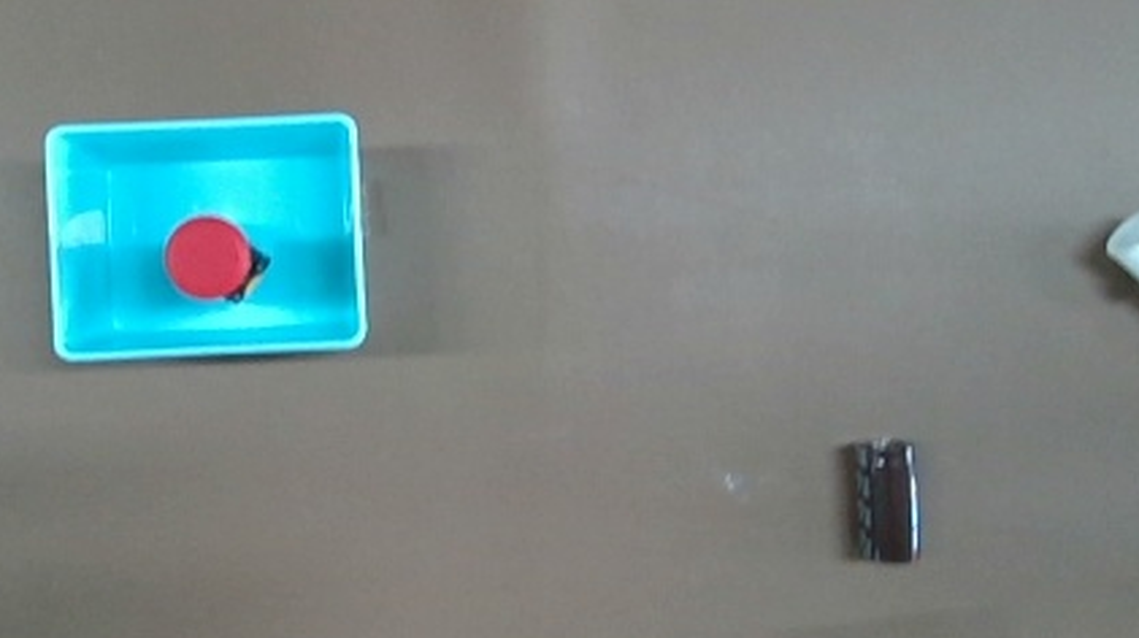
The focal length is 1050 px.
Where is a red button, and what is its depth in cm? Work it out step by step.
Pixel: (206, 258)
Edge pixels: (166, 258), (252, 258)
Size in pixels = 252 - 166 = 86 px
Physical size ≈ 3.9 cm
Distance = focal length * physical size / size in pixels = 1050 * 3.9 / 86 = 47.6 cm
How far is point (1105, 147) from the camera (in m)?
0.570
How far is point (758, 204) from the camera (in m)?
0.565
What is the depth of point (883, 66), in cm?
56.7
